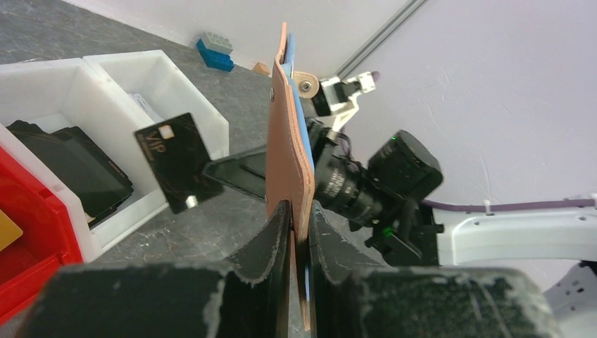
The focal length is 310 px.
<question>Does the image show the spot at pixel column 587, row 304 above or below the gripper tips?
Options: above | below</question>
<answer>below</answer>
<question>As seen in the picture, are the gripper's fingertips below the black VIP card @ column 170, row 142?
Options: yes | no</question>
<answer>yes</answer>
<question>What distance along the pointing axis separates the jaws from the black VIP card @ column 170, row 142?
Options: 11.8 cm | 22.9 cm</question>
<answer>11.8 cm</answer>
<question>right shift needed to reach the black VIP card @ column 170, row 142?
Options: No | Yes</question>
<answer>No</answer>
